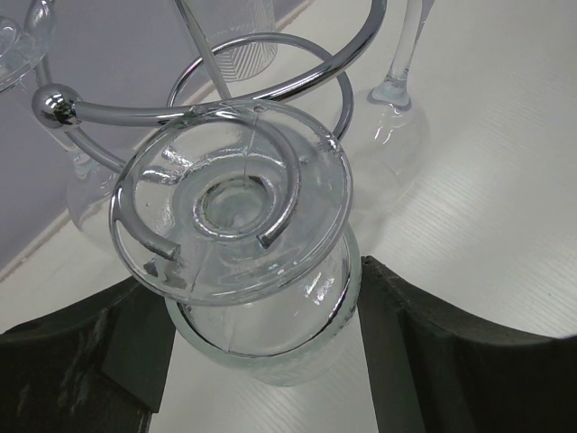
<question>I want to know how far the surface at (343,194) is from the camera. Give it in inches. Round it.</question>
<answer>3</answer>
<question>How far back from the lens is the surface at (28,133), in inches? Round it.</question>
<answer>13</answer>
<question>the depth at the surface at (385,228), in inches? Round it.</question>
<answer>14</answer>
<question>From the camera, how far is the surface at (334,157), in inches? Round it.</question>
<answer>4</answer>
<question>Along the viewing direction, how far away is the surface at (41,247), in inches? Round it.</question>
<answer>15</answer>
<question>From the camera, how far is the surface at (306,258), in inches? Round it.</question>
<answer>3</answer>
<question>Camera-to-surface at (10,275) range, in inches? Round it.</question>
<answer>15</answer>
